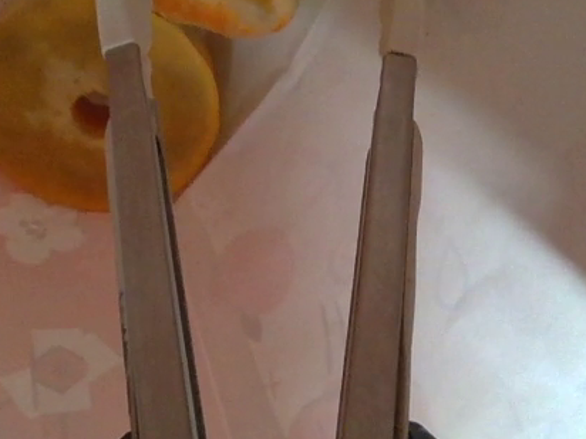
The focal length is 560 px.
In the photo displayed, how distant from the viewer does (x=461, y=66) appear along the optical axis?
178 mm

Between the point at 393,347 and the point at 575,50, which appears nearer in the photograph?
the point at 393,347

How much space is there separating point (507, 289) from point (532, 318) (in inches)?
0.45

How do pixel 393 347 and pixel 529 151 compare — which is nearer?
pixel 393 347

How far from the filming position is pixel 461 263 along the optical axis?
18.3cm

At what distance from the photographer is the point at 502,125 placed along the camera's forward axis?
0.562ft

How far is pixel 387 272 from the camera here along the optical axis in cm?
9.4

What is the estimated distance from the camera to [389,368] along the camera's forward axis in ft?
0.279

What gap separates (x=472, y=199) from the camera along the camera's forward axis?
0.179m

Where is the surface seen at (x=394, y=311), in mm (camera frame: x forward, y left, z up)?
(90, -16, -15)

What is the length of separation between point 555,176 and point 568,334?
46 mm

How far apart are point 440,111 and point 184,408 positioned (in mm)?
137

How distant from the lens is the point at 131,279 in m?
0.087

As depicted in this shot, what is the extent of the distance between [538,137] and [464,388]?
0.084 meters

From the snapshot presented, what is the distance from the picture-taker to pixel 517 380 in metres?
0.175

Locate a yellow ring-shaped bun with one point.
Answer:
[51, 103]

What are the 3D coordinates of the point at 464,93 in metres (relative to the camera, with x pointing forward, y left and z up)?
(0.178, -0.053, 0.039)
